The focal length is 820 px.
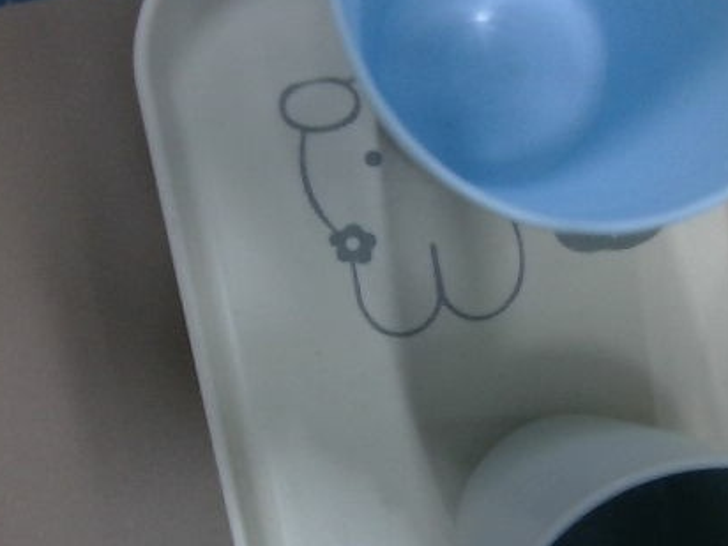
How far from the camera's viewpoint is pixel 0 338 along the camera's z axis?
0.19 metres

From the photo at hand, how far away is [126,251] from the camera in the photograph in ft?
0.64

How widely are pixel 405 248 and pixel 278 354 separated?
40mm

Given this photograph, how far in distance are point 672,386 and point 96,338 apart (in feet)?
0.46

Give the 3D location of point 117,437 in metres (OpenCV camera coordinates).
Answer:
(-0.059, 0.039, 0.196)

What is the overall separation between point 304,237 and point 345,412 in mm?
43

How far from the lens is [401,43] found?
0.19 m

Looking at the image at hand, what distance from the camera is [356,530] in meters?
0.20

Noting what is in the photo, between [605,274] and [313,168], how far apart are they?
0.246 feet

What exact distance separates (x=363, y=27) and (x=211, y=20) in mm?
54

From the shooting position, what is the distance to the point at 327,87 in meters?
0.19

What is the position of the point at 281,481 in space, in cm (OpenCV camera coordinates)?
(-2.0, 5.1, 19.7)

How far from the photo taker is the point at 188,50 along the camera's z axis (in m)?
0.19

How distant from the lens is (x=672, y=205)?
11.6 centimetres

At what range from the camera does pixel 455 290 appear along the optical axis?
0.20 metres

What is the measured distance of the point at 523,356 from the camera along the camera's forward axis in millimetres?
199

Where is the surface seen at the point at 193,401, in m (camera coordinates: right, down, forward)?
(-0.041, 0.031, 0.197)

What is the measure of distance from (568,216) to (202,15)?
109mm
